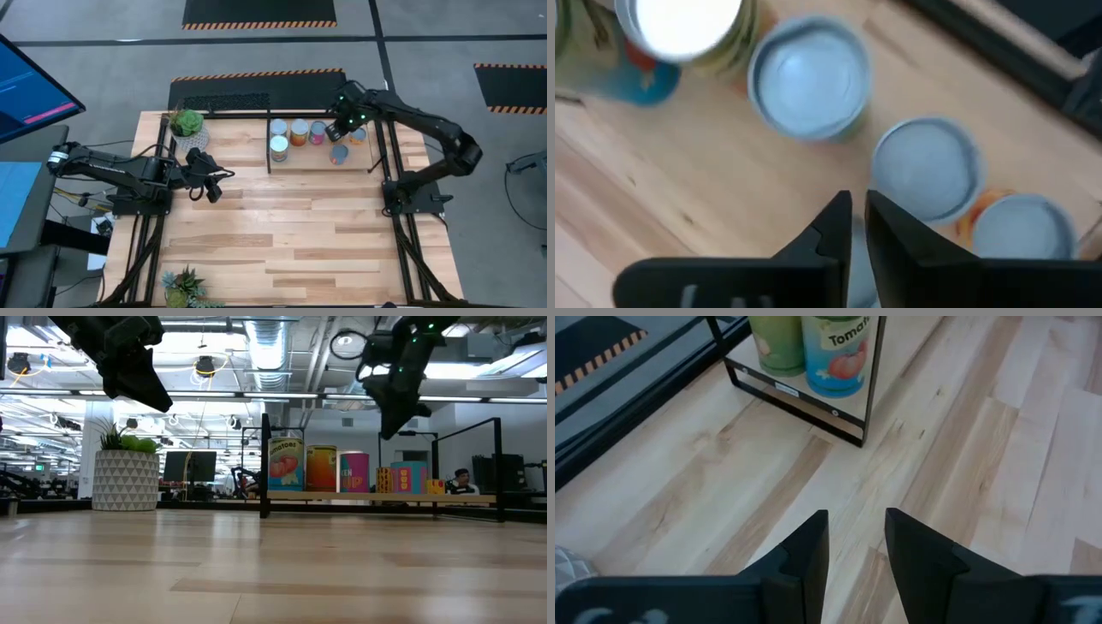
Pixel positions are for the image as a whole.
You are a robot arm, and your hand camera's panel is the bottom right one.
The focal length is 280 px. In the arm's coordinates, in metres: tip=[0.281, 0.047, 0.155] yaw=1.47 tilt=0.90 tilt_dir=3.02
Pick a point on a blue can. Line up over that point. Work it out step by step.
Blue can: pixel (835, 355)
Going straight down, the gripper lands at: (837, 591)
Offset right in the image ~ -0.004 m
Offset up in the image ~ 0.190 m
Image right, in the arm's axes = (cos(yaw), sin(yaw)) = (cos(1.47), sin(1.47)) = (0.101, 0.995)
Image up, in the arm's axes = (-sin(yaw), cos(yaw)) = (-0.995, 0.101)
Move = offset right * image right + offset up * image up = -0.004 * (0.101, 0.995) + 0.190 * (-0.995, 0.101) = (-0.189, 0.015) m
Goal = tip + move = (0.281, 0.047) + (-0.189, 0.015) = (0.092, 0.062) m
Length of the move = sqrt((-0.189)**2 + 0.015**2) = 0.190 m
Lined up before moving (within 0.02 m)? 0.190 >= 0.02, so no
